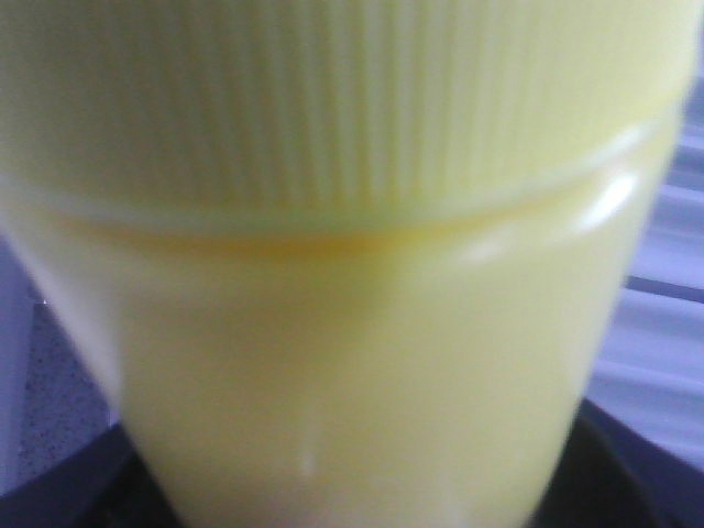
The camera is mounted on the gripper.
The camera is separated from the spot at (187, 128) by 4.3 cm.
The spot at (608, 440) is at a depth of 4.8 cm.
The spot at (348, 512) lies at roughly 5.8 cm from the camera.
